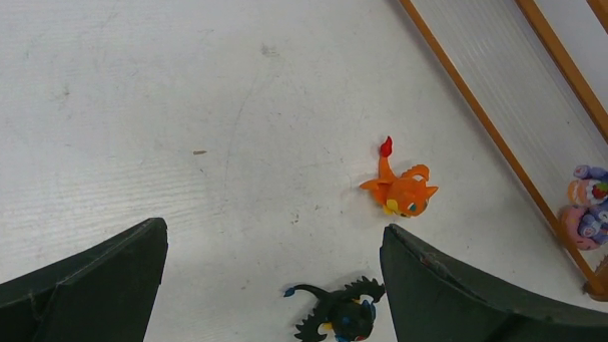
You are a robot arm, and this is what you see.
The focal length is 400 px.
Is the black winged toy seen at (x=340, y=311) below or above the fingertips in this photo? Below.
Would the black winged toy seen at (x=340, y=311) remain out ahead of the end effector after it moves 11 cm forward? Nope.
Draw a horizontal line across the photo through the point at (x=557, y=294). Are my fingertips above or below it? Above.
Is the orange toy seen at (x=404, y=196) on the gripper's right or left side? Right.
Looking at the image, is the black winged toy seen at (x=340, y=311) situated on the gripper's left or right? Right.
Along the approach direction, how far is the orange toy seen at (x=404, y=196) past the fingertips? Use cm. Roughly 14.7 cm.
